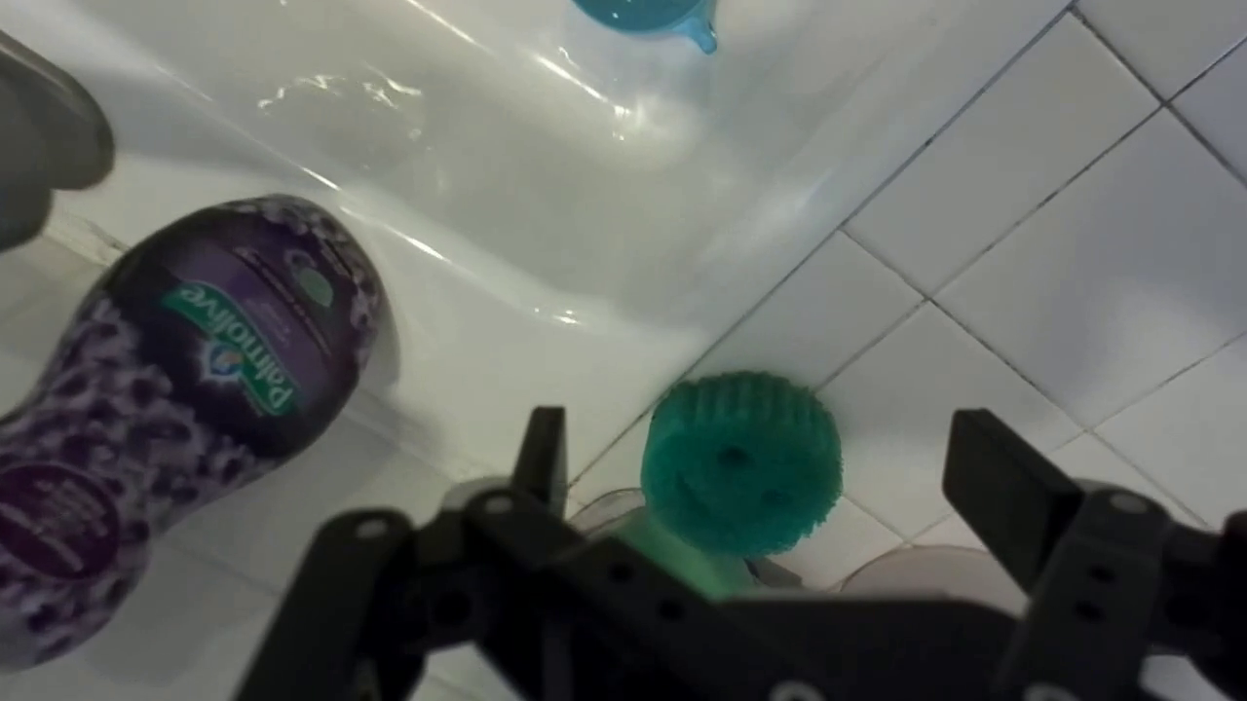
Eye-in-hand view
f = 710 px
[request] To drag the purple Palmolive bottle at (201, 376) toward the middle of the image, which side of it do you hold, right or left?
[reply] right
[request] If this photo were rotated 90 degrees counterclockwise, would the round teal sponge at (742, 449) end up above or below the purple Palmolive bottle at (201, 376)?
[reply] above
